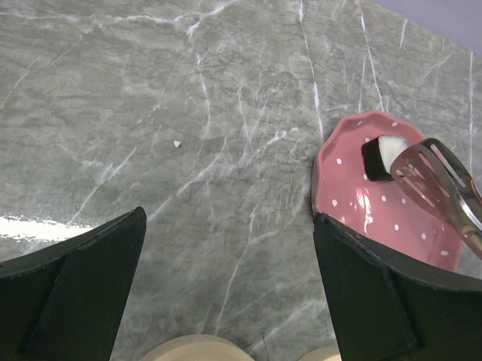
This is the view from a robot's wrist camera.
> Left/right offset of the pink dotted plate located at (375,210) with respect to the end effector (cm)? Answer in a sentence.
The lateral move that lines the hand up with the pink dotted plate located at (375,210) is 14.2 centimeters to the right.
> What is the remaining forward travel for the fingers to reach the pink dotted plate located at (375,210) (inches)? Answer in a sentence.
The fingertips would come level with the pink dotted plate located at (375,210) after a forward move of 3.4 inches.
